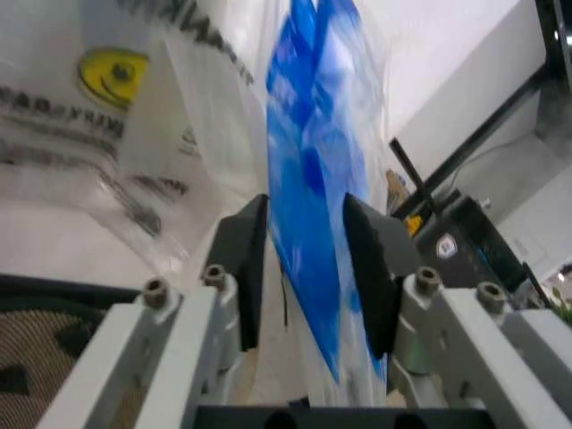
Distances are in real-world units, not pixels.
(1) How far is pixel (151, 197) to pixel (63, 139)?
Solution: Around 0.108 m, point to point.
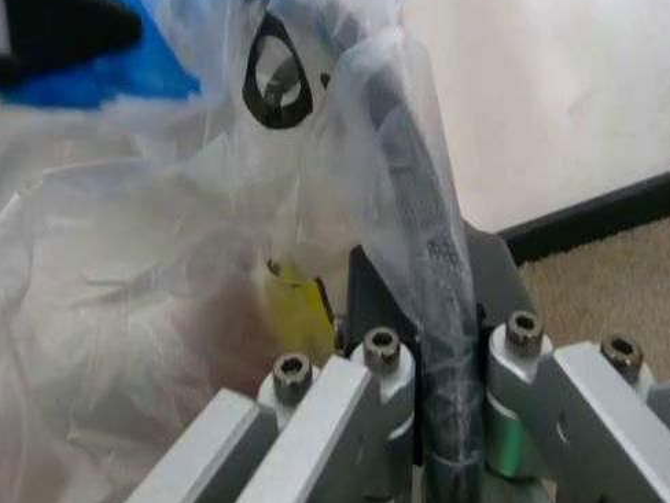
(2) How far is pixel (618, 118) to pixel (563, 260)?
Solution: Around 0.140 m, point to point.
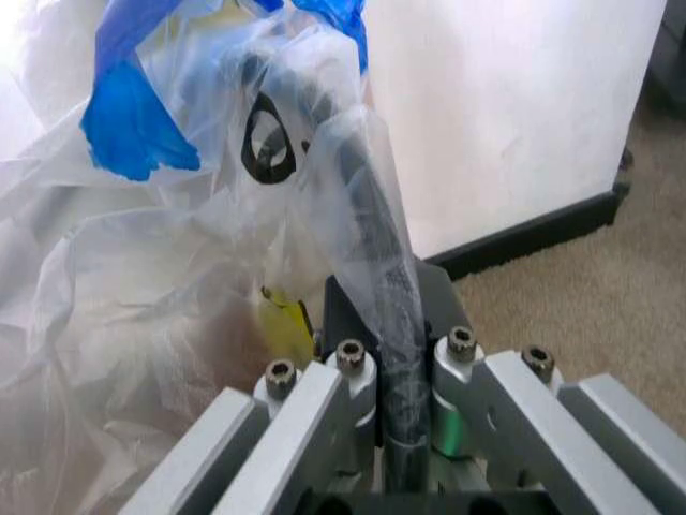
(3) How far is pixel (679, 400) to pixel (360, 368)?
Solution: Around 0.488 m, point to point.
